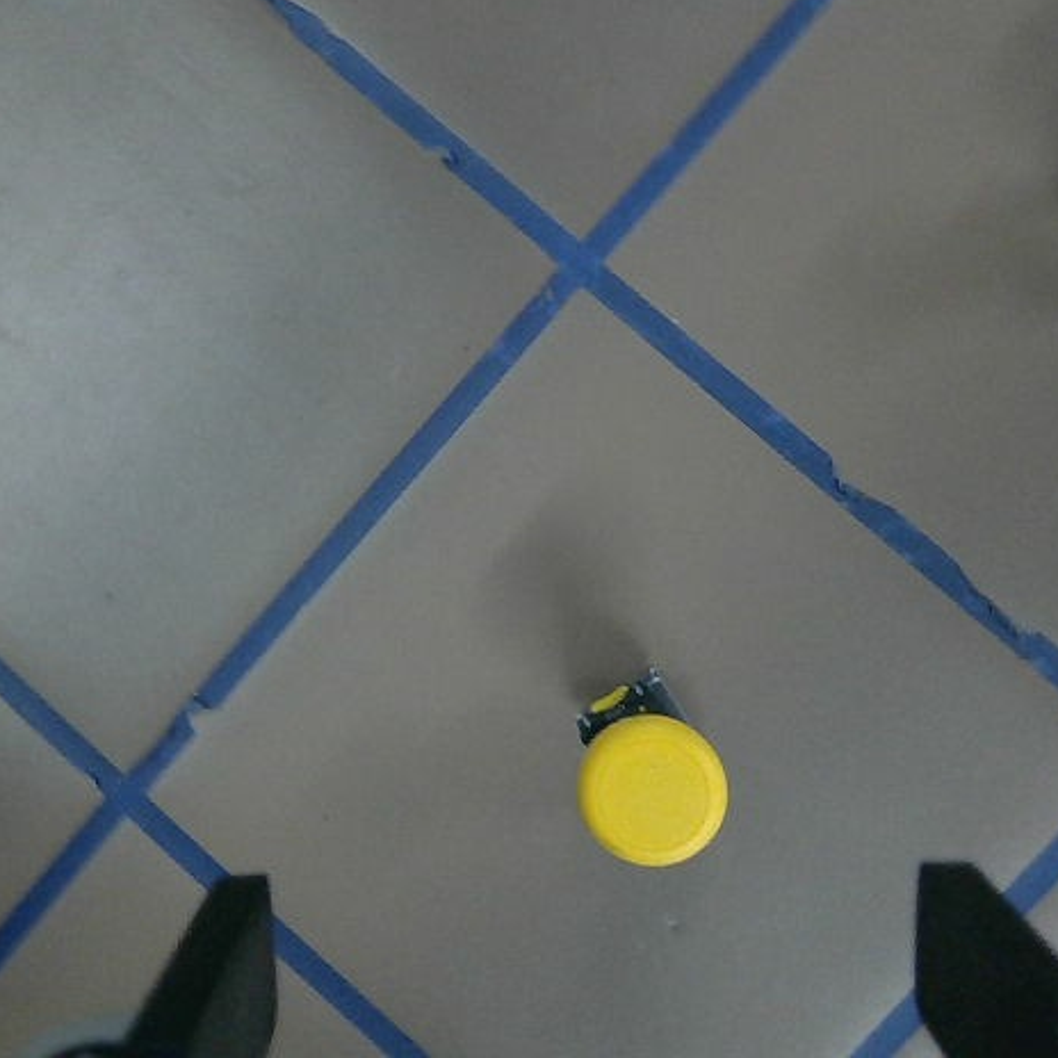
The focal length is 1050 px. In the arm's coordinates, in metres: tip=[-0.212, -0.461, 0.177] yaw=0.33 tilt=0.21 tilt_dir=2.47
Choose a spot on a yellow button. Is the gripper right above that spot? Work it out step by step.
Yellow button: at (653, 778)
Where the gripper would land: (607, 774)
Error right in the picture ≈ 0.011 m
Error up in the picture ≈ -0.001 m
Picture right, in the arm's axes = (cos(yaw), sin(yaw)) = (cos(0.33), sin(0.33)) = (0.946, 0.324)
Picture up, in the arm's axes = (-sin(yaw), cos(yaw)) = (-0.324, 0.946)
Move = error right × picture right + error up × picture up = 0.011 × (0.946, 0.324) + (-0.001) × (-0.324, 0.946) = (0.011, 0.003) m
Goal = tip + move = (-0.212, -0.461) + (0.011, 0.003) = (-0.201, -0.458) m
Distance to move = √(0.011² + 0.003²) = 0.011 m
Lined up (within 0.02 m)? 0.011 < 0.02, so yes
